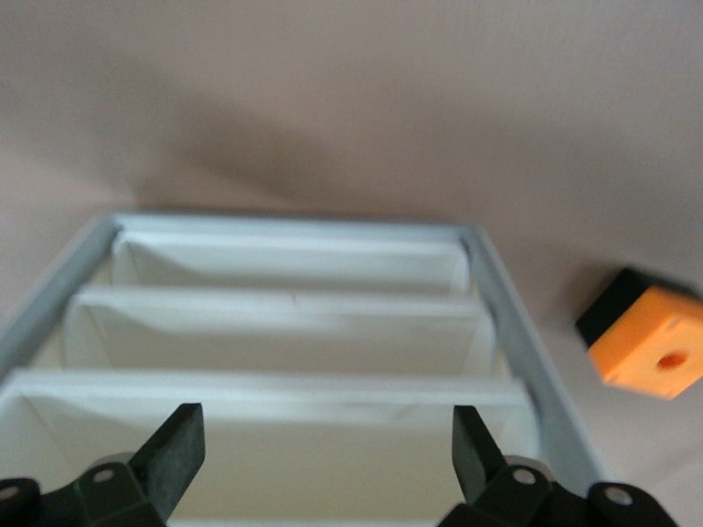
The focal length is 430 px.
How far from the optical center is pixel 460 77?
0.865ft

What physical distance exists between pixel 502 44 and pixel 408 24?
0.06m

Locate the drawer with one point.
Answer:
[330,467]

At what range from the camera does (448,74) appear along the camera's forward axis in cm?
26.3

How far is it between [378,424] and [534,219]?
0.20 m

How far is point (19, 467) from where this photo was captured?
7.84 inches

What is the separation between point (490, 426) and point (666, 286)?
8.87 inches

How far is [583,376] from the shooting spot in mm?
435

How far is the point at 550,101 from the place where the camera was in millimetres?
272

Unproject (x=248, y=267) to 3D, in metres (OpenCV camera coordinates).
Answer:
(-0.082, -0.001, 0.328)

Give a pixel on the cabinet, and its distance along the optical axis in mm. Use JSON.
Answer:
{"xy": [501, 318], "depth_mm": 257}

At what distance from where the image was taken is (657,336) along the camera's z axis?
1.017 ft

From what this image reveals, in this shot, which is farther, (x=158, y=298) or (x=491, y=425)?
(x=158, y=298)

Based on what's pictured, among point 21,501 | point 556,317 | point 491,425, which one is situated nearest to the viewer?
point 21,501

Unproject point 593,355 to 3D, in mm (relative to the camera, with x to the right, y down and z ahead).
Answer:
(203, 74, 359)

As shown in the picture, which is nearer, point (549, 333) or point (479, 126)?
point (479, 126)

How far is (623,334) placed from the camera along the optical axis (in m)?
0.34

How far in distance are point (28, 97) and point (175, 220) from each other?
116mm

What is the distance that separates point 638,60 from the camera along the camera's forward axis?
0.26 meters
